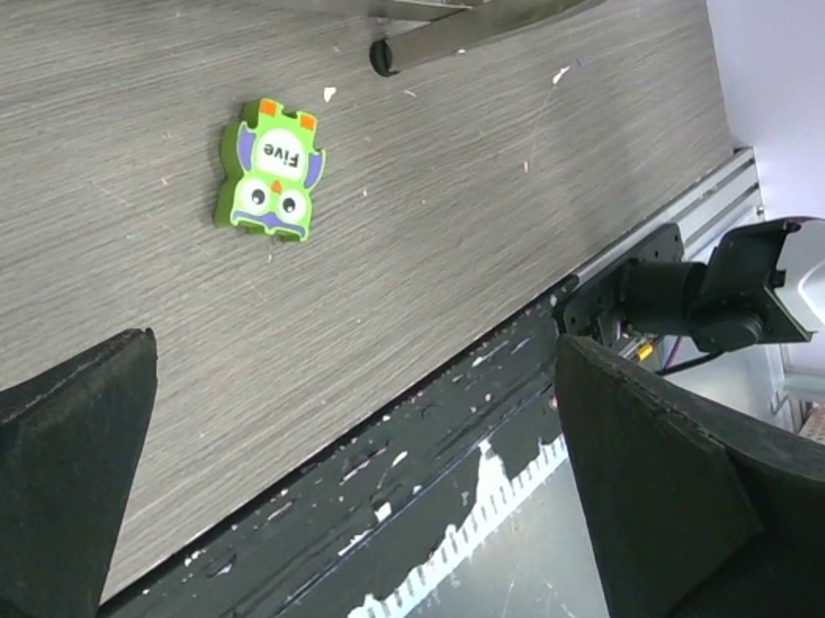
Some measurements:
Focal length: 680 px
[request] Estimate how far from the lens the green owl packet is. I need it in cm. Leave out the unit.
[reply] 35
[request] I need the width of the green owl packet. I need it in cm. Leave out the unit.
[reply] 5
